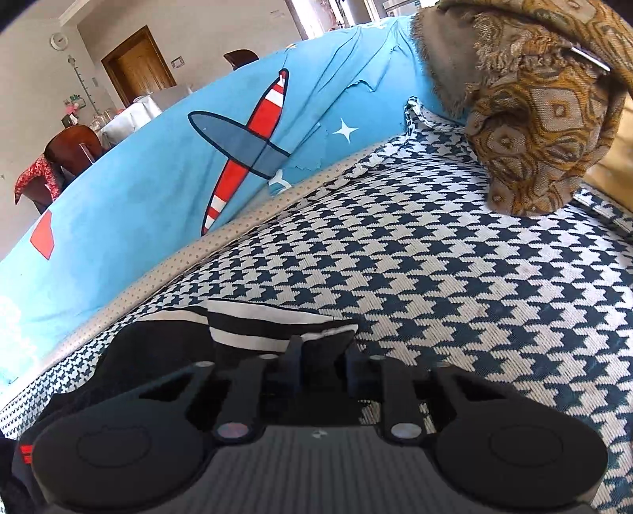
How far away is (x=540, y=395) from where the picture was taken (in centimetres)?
10.5

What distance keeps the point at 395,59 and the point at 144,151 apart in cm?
31.9

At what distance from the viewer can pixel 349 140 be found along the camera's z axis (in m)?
0.323

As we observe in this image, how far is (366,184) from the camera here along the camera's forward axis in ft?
0.977

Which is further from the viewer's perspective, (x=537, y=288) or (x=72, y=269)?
(x=72, y=269)

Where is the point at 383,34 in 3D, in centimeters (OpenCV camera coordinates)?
(8.1, -30.0, 27.1)

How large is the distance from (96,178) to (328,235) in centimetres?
29.1

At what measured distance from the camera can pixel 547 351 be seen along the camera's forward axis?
116 millimetres

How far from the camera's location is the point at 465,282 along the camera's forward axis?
0.549 feet

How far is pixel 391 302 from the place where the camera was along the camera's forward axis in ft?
0.588

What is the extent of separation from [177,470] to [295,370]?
0.179 feet

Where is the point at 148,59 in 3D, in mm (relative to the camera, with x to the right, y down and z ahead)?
(-2248, -2847, 2629)

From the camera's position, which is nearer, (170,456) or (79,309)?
(170,456)

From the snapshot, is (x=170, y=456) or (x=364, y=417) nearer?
(x=170, y=456)

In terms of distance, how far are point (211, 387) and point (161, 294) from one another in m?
0.264

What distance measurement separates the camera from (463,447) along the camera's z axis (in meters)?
0.047

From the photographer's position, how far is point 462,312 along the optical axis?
0.509 feet

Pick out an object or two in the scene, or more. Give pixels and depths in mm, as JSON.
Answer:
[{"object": "brown patterned cloth", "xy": [534, 119], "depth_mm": 120}]
